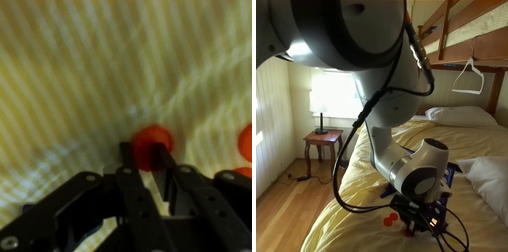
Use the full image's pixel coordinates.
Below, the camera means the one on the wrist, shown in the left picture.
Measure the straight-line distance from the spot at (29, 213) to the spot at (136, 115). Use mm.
approximately 84 mm

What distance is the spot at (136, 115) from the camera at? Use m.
approximately 0.154 m

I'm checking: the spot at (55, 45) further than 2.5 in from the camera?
yes

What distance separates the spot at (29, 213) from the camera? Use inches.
approximately 3.6 in

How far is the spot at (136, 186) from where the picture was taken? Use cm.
approximately 11.1 cm

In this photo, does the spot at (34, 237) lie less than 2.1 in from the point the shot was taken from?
no

